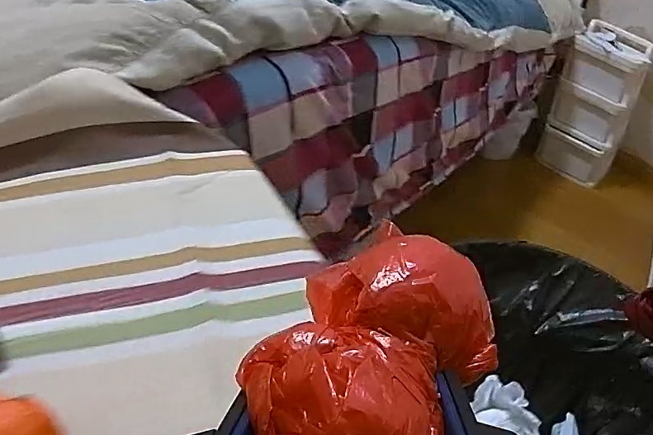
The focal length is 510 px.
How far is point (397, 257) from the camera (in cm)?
12.3
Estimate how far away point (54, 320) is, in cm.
20.0
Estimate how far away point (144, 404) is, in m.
0.177
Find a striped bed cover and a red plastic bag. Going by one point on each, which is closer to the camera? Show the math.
Striped bed cover: pixel (128, 249), depth ≈ 24.1 cm
Red plastic bag: pixel (343, 402), depth ≈ 9.2 cm
Depths: 9.2 < 24.1
Closer to the camera: red plastic bag
